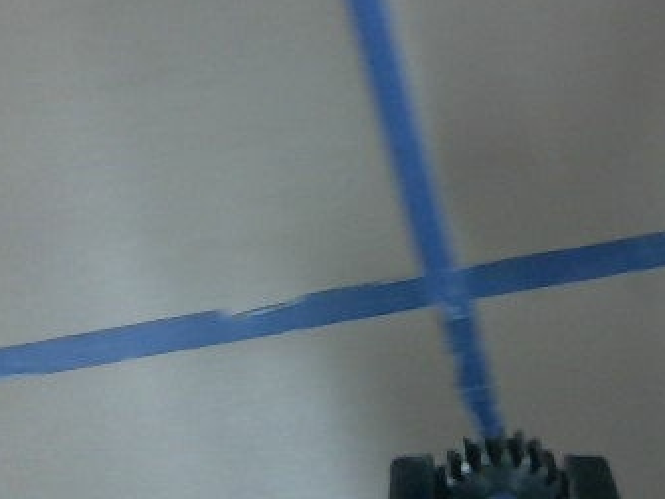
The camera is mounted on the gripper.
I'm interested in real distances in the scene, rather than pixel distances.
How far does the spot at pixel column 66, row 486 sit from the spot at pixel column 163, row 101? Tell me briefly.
Roughly 119 mm.
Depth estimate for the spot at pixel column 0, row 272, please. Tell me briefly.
Around 272 mm.
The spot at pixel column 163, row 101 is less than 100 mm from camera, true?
no
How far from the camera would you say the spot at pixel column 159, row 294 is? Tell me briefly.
Roughly 268 mm.
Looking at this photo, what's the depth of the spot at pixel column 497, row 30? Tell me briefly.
Roughly 237 mm.
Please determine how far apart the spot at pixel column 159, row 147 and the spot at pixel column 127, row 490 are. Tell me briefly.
Roughly 103 mm in a straight line.
